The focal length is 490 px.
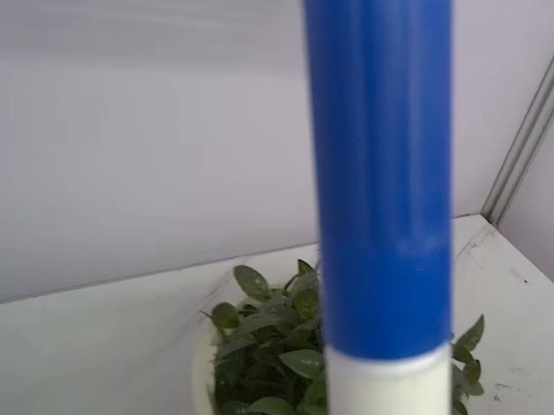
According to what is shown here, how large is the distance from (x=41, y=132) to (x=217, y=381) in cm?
26.3

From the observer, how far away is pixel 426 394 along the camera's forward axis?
0.144 feet

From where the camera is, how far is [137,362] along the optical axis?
448 mm

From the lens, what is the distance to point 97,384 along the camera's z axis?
0.425m

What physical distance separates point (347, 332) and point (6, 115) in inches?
17.10

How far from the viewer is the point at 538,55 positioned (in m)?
0.650

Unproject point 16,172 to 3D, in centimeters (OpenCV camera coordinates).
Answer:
(-19.3, -2.1, 45.1)

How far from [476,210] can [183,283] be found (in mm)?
504

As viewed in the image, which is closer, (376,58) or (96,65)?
(376,58)

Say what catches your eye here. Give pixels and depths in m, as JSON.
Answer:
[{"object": "blue plastic cap", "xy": [377, 144], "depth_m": 0.040}]

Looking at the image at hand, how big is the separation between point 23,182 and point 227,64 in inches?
7.30

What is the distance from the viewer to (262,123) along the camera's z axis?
522 millimetres

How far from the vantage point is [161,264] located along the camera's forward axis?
552 mm

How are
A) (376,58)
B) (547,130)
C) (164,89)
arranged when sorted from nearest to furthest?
(376,58)
(164,89)
(547,130)

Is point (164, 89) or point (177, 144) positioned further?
point (177, 144)

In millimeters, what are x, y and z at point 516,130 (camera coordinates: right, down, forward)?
(373, -116, 724)

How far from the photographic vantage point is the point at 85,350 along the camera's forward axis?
450 mm

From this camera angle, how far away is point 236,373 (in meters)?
0.272
